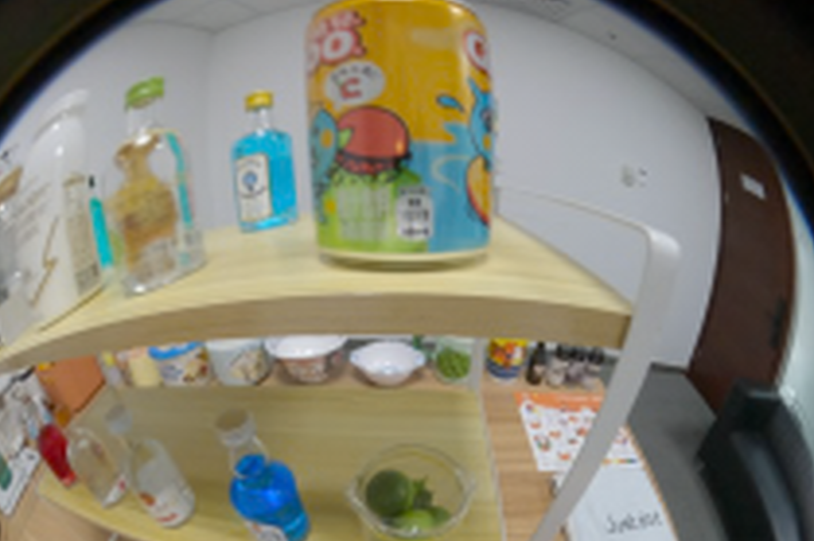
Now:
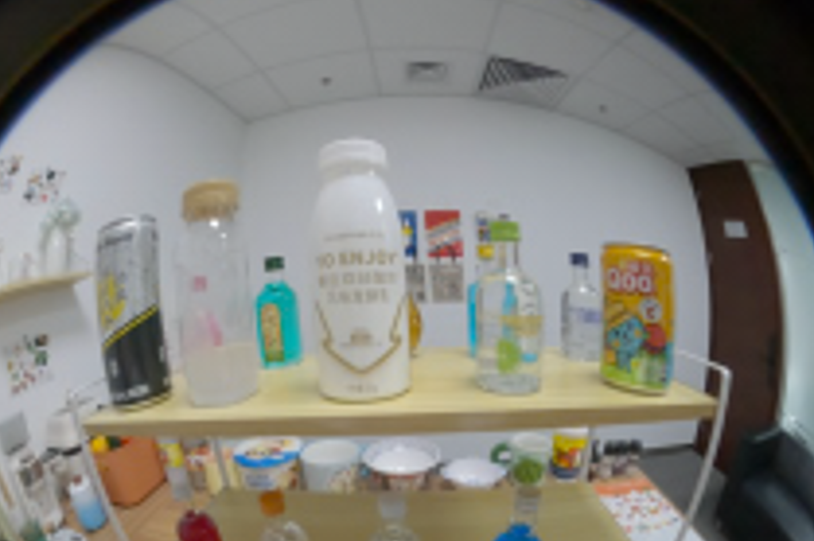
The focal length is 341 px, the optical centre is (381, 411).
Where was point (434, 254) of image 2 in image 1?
hidden
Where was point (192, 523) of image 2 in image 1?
[41, 435]
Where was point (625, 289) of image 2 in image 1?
[309, 74]
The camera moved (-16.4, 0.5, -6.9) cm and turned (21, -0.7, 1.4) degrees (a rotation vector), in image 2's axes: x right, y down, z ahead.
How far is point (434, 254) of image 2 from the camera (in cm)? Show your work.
Same point in image 1: hidden, so can't triangulate
Depth ≈ 179.6 cm
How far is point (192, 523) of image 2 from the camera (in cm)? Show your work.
Same point in image 1: (41, 435)
Lens distortion: too large to triangulate
Depth ≈ 24.2 cm
